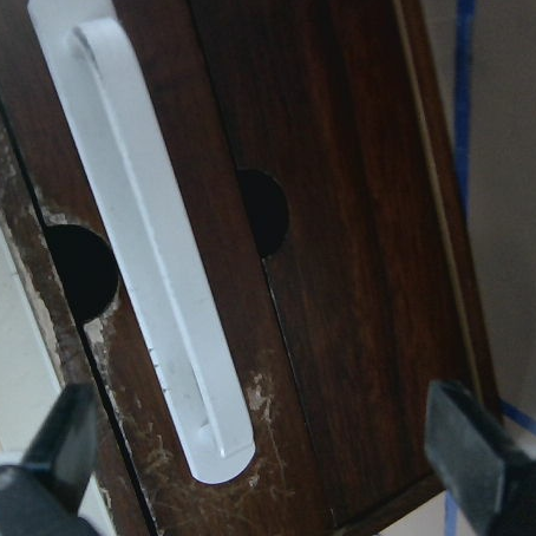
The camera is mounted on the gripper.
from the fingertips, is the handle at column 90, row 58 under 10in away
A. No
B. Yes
B
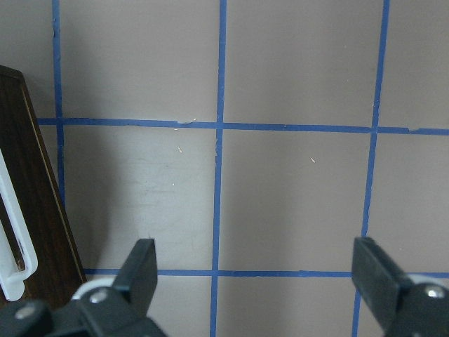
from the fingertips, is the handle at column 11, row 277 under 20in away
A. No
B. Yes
B
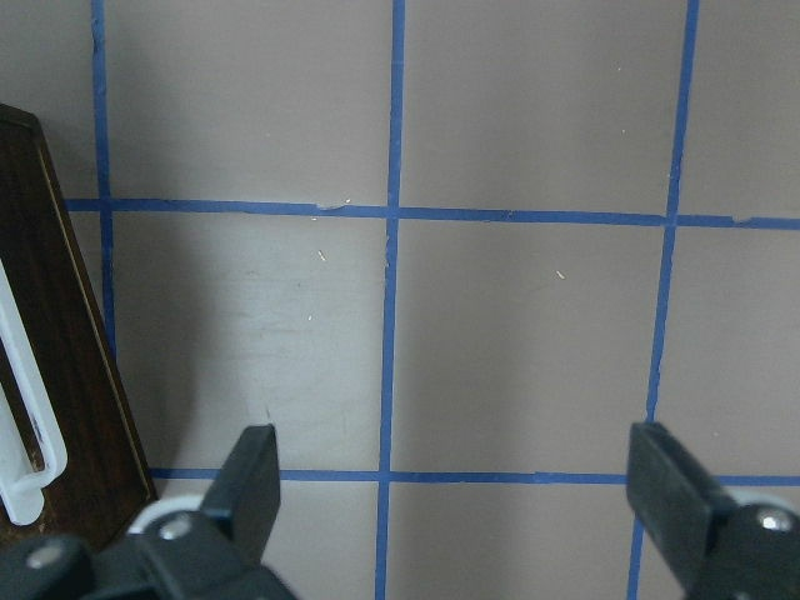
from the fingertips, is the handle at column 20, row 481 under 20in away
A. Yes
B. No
A
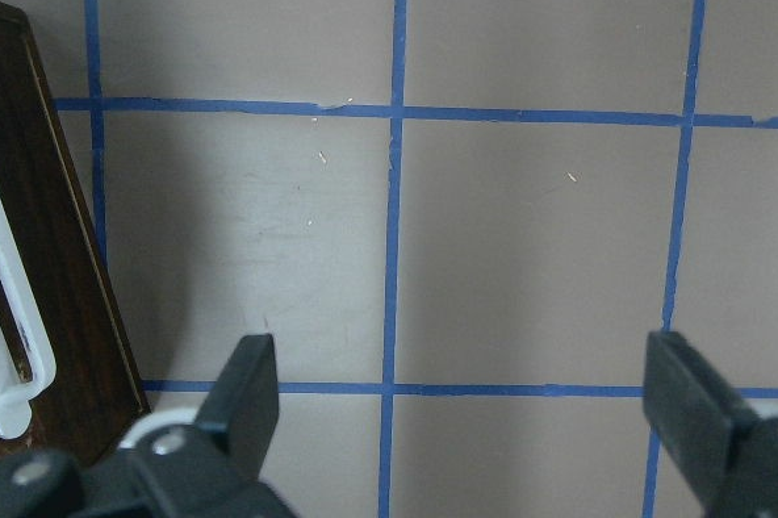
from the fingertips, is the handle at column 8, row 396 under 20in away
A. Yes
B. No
A
